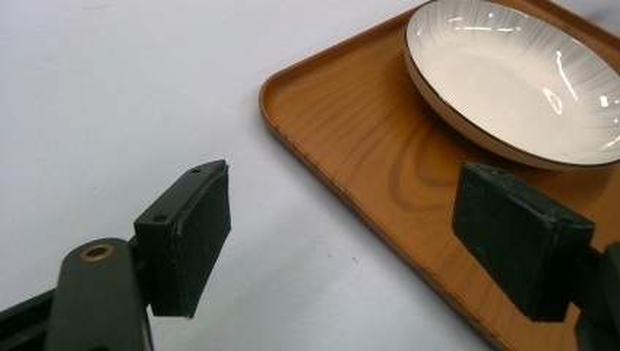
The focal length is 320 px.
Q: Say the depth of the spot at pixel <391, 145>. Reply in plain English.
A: Estimated at 21.3 centimeters.
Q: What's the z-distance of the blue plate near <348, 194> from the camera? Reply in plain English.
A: I don't see the blue plate anywhere in the frame.
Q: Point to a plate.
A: <513, 81>
